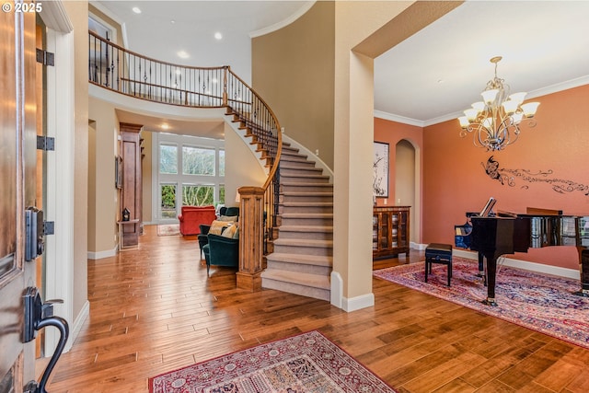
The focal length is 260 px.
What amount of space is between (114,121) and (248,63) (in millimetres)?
4942

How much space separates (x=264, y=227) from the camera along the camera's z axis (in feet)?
12.6

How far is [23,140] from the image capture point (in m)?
0.61

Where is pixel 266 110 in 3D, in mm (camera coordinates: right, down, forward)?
(-741, -2258, 6891)

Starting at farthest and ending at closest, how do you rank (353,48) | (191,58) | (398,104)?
(191,58), (398,104), (353,48)

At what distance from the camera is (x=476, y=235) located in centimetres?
302

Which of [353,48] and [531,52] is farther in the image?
[531,52]

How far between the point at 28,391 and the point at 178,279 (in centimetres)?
337

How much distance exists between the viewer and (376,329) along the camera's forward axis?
2.41 m

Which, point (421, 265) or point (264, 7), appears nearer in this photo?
point (421, 265)

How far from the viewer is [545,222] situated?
311 centimetres

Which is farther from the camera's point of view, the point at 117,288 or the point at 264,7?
the point at 264,7

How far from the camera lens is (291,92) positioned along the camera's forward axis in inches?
264

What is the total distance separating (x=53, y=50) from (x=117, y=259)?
391cm

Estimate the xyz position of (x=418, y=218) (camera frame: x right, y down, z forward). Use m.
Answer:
(3.08, 0.55, 6.49)

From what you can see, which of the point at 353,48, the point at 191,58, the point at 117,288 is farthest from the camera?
the point at 191,58

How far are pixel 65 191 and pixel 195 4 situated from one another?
5.94 m

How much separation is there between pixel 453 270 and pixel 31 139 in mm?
5273

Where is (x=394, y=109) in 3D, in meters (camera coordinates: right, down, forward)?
(2.17, -1.90, 5.67)

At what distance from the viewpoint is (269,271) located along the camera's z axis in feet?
11.6

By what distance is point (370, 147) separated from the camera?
9.35 feet

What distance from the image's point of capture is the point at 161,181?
456 inches

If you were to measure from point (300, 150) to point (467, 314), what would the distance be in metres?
4.67
